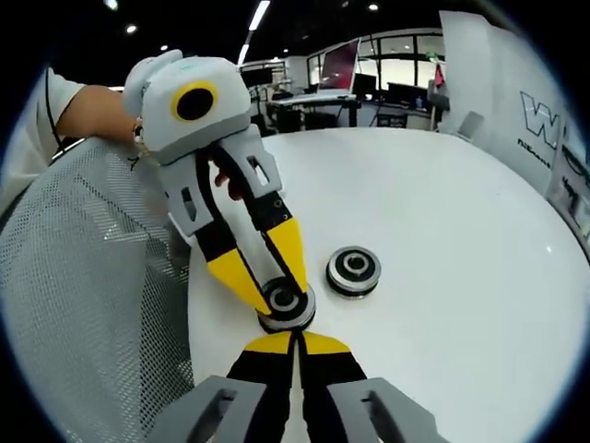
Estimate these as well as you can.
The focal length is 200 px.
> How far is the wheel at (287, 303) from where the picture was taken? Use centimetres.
12.5 centimeters.
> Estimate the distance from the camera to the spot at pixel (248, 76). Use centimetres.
240.4 centimeters.
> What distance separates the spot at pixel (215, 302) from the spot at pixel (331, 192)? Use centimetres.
19.8 centimeters.
